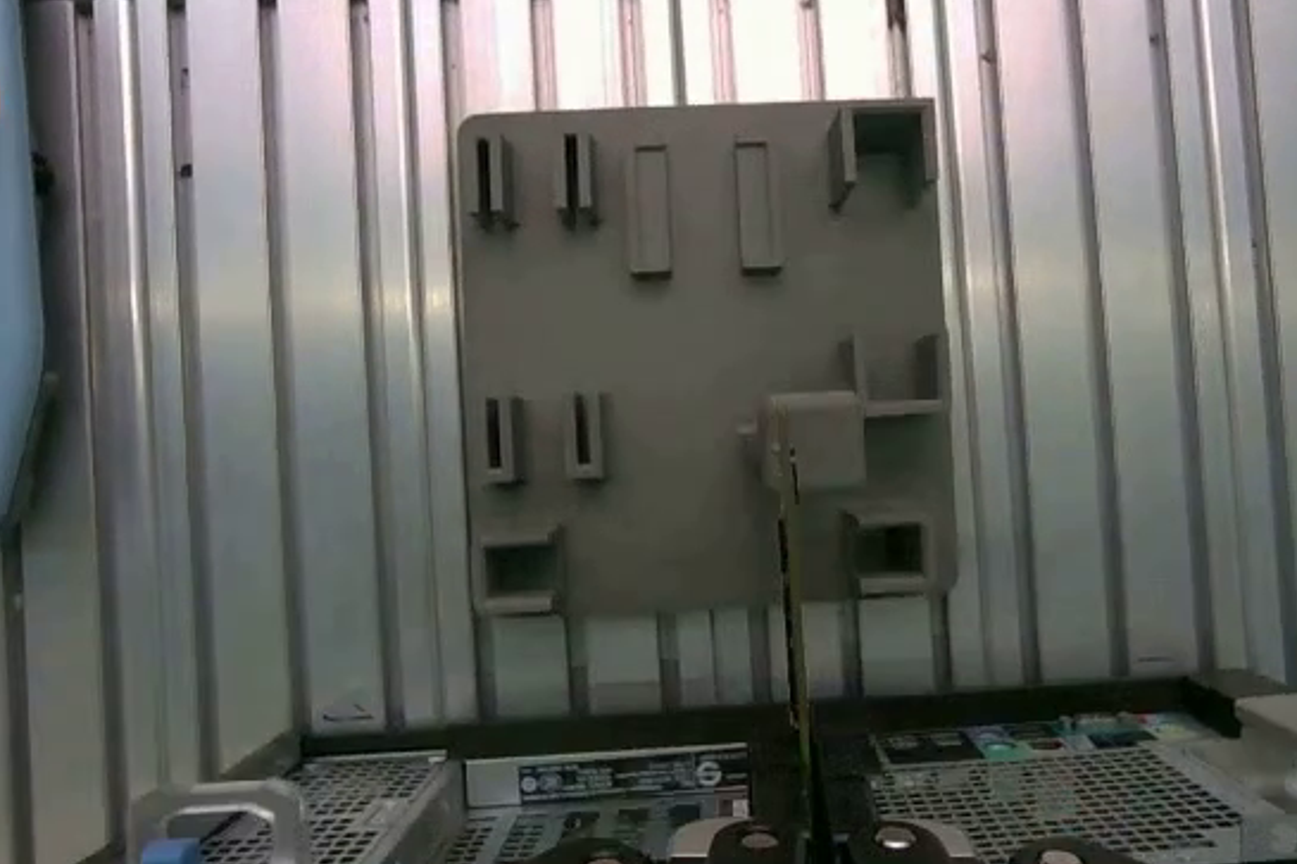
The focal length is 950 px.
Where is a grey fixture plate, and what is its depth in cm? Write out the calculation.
Position in the image: (674, 270)
Endpoints: (694, 111), (714, 605)
Apparent size = sqrt((714 - 694)^2 + (605 - 111)^2) = 494 px
Physical size: about 21.3 cm
Depth = focal length * physical size / apparent size = 950 * 21.3 / 494 = 41.0 cm
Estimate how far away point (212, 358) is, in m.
0.404
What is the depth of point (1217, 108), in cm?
42.5
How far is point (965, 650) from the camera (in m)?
0.411
